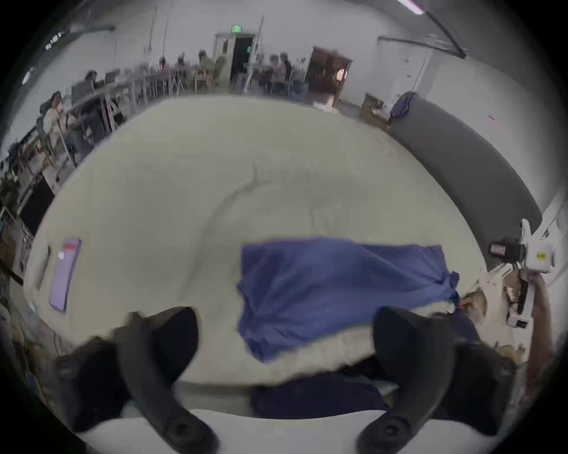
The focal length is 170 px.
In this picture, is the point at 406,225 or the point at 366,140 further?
the point at 366,140

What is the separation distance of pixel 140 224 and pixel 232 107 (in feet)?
2.788

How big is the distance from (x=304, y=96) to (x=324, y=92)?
2147mm

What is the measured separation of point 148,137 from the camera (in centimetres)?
44.1

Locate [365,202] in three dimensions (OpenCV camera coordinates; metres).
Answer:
(0.229, -0.070, 0.435)

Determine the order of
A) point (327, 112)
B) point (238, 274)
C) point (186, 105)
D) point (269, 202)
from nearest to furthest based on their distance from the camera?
point (238, 274), point (269, 202), point (186, 105), point (327, 112)

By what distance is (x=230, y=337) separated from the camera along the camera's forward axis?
189mm

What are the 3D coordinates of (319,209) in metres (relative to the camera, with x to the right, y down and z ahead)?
(0.079, -0.041, 0.373)

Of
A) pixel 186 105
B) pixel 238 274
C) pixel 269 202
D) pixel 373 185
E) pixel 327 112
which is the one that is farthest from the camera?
pixel 327 112

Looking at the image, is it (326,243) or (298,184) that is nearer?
(326,243)

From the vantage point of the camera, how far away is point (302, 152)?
0.530 meters

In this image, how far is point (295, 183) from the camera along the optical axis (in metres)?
0.412

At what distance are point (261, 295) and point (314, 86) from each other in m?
7.850

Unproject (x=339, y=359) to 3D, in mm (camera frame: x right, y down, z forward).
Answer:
(85, 203, 197)

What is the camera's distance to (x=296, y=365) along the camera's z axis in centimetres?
18.4

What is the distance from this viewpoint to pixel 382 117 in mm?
3368

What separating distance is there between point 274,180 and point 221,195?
13.6 cm

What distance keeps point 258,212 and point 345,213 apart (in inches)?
8.15

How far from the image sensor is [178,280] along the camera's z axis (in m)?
0.214

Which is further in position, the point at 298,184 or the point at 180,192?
the point at 298,184

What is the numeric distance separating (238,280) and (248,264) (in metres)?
0.030

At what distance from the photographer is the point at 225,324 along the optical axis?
0.648 feet

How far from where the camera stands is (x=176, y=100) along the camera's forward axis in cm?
80.5
